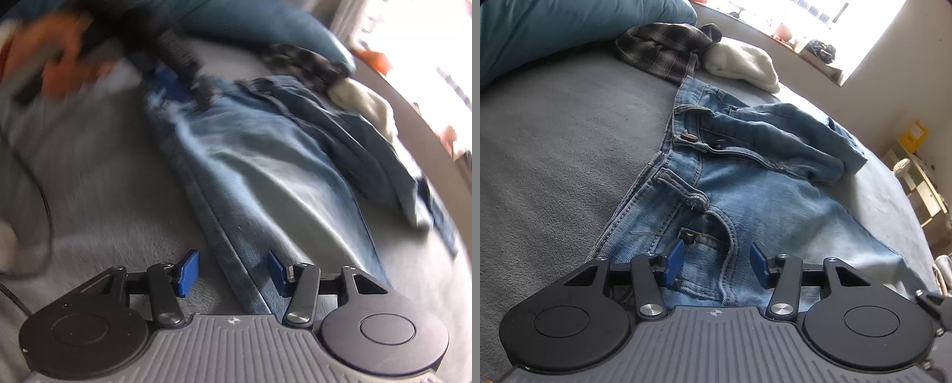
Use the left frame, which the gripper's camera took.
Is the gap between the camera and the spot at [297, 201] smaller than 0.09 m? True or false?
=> False.
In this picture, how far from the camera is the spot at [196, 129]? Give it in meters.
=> Approx. 0.231 m.
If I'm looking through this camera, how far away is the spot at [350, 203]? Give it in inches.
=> Approx. 9.2 in.
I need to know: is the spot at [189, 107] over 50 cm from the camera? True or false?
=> False.
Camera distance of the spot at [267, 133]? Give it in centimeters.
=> Approx. 24.9 cm.
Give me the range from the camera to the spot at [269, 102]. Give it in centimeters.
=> Approx. 30.7 cm.
